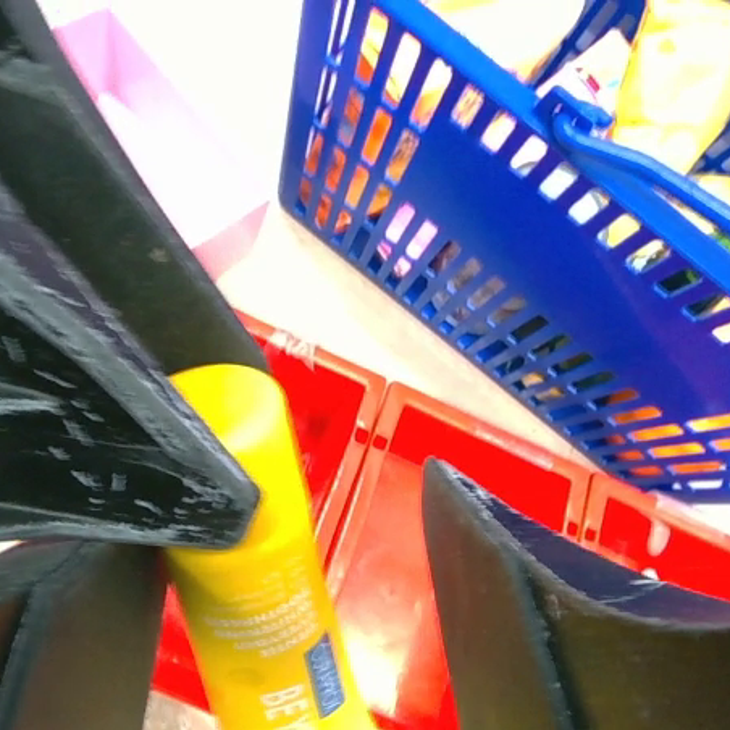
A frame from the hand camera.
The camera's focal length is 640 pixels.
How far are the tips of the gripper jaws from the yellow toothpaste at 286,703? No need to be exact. Around 0.05 meters.
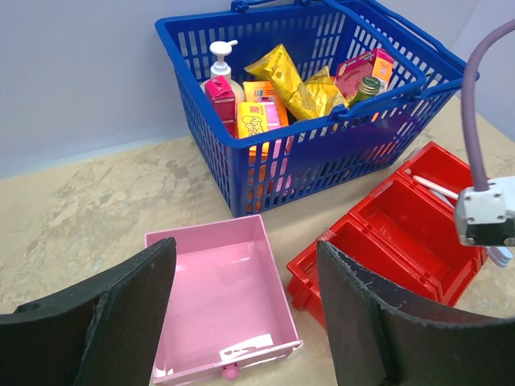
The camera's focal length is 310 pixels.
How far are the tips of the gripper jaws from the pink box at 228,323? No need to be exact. Around 0.29 meters.
